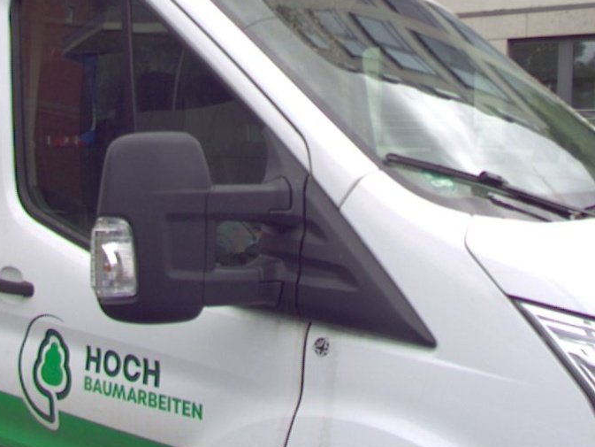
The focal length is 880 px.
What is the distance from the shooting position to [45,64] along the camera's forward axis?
2.57m

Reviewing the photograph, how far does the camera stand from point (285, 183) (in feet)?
8.84

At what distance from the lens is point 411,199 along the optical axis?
292 cm

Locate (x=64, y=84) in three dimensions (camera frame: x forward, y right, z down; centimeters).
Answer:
(244, -66, -38)

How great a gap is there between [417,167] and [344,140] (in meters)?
0.31

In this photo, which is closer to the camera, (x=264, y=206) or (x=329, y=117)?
(x=264, y=206)

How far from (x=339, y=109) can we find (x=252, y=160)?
135 cm

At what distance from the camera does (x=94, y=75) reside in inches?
105

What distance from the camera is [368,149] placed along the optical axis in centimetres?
360

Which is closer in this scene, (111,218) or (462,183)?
(462,183)

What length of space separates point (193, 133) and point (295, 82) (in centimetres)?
85

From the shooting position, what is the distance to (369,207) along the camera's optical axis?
2.48 metres

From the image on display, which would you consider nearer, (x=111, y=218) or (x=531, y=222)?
(x=531, y=222)

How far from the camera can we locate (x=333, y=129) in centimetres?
365

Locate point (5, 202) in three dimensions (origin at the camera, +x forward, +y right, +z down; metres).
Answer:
(3.06, -1.03, -0.07)

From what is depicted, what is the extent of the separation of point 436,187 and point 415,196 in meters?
0.43

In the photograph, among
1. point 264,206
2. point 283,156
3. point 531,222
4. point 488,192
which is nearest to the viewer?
point 264,206

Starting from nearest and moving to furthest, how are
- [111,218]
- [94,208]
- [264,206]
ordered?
[264,206]
[94,208]
[111,218]

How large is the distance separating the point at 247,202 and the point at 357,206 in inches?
12.5

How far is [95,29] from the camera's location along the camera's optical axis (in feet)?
8.69

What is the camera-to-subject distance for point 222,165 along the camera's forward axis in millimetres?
2690

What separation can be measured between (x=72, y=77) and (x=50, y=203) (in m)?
1.09

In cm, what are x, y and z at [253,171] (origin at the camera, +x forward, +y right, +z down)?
(261, -13, -15)
